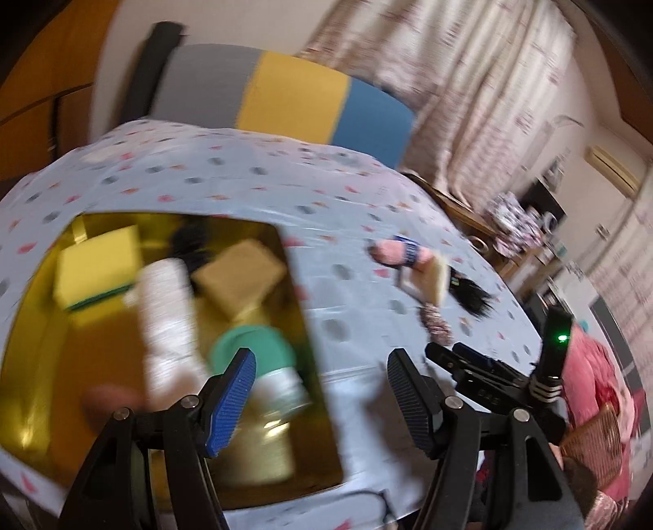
The camera's distance to the tan block near [241, 277] is greater than its distance to the white rolled cloth near [167, 310] by 5.3 cm.
The range offset of the spot at [438, 124] beyond the patterned tablecloth near [347, 228] is 52.2 cm.
Of the spot at [267, 301] and the spot at [339, 122], the one in front from the camera's view is the spot at [267, 301].
The distance from the camera to the spot at [383, 305] is 35.7 cm.
In camera coordinates, the spot at [506, 310] has a depth of 57.2 cm.
The distance from the patterned tablecloth near [347, 228] to the spot at [438, 124] is 105.4 cm.
Relative to the camera, the spot at [383, 127] sits at a depth of 95.2 cm.
